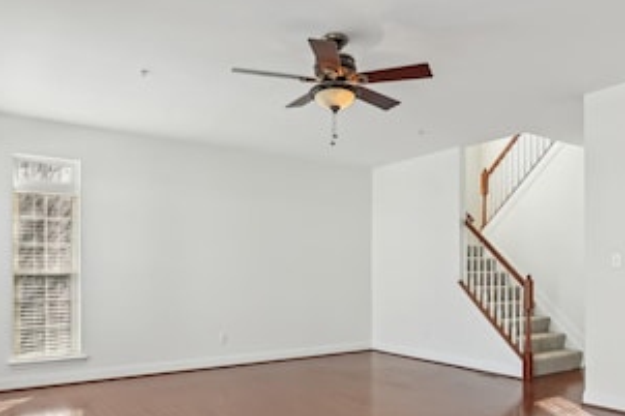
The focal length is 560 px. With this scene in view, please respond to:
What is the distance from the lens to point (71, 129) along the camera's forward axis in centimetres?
680

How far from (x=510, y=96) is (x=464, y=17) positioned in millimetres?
1776

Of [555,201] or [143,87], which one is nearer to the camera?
[143,87]

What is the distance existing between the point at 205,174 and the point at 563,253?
16.0 feet

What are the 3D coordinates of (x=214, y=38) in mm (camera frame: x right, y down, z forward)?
(-644, -1155, 4193)

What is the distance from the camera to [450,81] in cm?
488

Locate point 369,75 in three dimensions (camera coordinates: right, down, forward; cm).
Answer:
(40, -85, 379)

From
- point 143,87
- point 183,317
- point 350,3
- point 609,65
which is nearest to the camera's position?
point 350,3

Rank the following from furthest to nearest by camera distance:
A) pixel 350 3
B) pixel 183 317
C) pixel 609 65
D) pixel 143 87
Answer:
pixel 183 317
pixel 143 87
pixel 609 65
pixel 350 3

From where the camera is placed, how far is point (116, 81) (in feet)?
17.2

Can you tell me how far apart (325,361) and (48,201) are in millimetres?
3892

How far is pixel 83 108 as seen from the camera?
6.14 meters

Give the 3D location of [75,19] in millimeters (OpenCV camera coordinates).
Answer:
(-1491, -1189, 4037)

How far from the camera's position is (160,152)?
7297 millimetres

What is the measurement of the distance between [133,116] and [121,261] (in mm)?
1717

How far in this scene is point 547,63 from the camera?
14.3 feet

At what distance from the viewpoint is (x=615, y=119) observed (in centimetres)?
479

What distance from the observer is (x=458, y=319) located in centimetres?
707

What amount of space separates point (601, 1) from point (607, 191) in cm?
205

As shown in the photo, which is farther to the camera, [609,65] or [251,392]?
[251,392]

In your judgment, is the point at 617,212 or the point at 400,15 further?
the point at 617,212

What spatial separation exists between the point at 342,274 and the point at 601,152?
4493 mm

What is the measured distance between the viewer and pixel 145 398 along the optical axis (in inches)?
224
